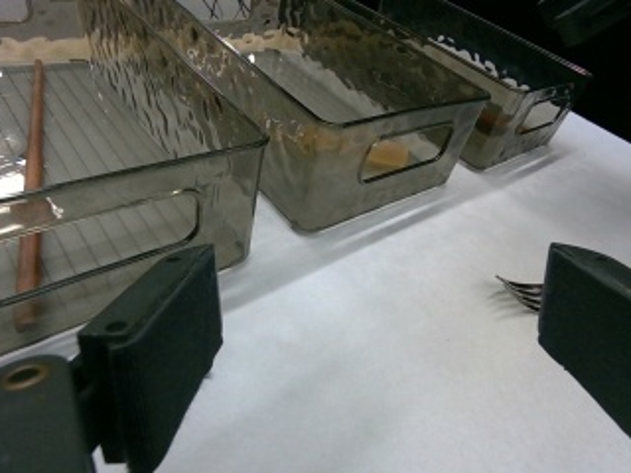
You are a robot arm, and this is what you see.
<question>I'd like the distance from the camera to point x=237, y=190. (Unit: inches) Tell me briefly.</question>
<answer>The z-distance from the camera to point x=237, y=190 is 7.7 inches.</answer>
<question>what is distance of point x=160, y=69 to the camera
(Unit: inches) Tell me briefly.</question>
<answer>The camera sees point x=160, y=69 at a depth of 10.2 inches.</answer>
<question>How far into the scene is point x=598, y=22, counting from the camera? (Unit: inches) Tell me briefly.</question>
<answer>In camera coordinates, point x=598, y=22 has a depth of 10.8 inches.</answer>
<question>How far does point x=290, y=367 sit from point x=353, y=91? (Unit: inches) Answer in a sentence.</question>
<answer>The vector from point x=353, y=91 to point x=290, y=367 has a length of 11.2 inches.</answer>
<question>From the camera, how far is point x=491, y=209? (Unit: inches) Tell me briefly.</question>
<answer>The camera is separated from point x=491, y=209 by 12.9 inches.</answer>
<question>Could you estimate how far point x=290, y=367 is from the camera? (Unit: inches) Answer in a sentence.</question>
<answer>The estimated depth of point x=290, y=367 from the camera is 7.7 inches.</answer>
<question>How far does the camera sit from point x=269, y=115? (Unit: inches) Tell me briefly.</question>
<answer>The photo places point x=269, y=115 at a depth of 9.6 inches.</answer>
